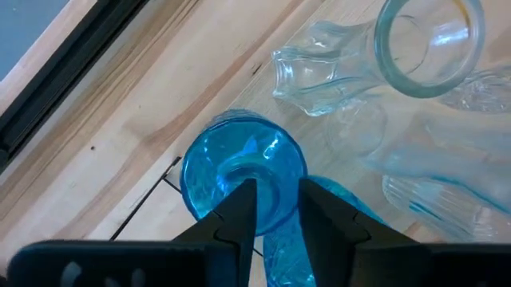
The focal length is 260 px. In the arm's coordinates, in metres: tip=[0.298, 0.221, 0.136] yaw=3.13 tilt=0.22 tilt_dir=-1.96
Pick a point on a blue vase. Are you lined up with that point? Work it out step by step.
Blue vase: at (243, 171)
Where the gripper would land: (281, 190)
Error right in the picture ≈ -0.015 m
Error up in the picture ≈ 0.009 m
Picture right, in the arm's axes = (cos(yaw), sin(yaw)) = (cos(3.13), sin(3.13)) = (-1.000, 0.012)
Picture up, in the arm's axes = (-sin(yaw), cos(yaw)) = (-0.012, -1.000)
Move = error right · picture right + error up · picture up = -0.015 · (-1.000, 0.012) + 0.009 · (-0.012, -1.000) = (0.015, -0.009) m
Target = tip + move = (0.298, 0.221) + (0.015, -0.009) = (0.313, 0.212) m
Distance to move = √(0.015² + (-0.009)²) = 0.017 m
Lined up (within 0.02 m)? 0.017 < 0.02, so yes
